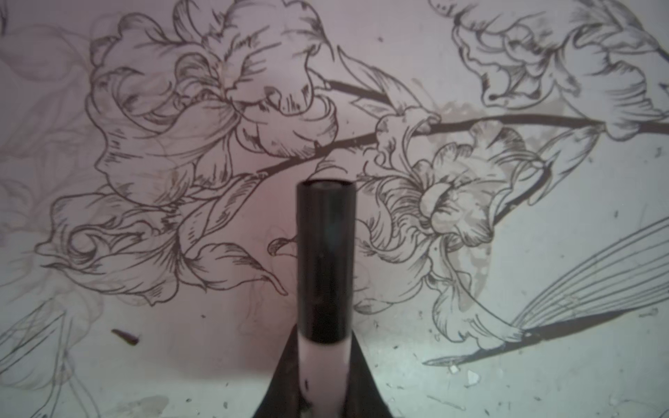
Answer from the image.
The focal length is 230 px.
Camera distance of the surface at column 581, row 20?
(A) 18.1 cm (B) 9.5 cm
B

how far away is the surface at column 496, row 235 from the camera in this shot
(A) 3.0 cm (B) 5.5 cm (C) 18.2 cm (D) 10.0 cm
D

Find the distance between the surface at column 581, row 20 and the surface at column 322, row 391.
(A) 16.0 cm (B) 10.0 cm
A

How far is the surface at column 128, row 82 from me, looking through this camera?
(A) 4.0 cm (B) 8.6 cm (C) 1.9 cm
B

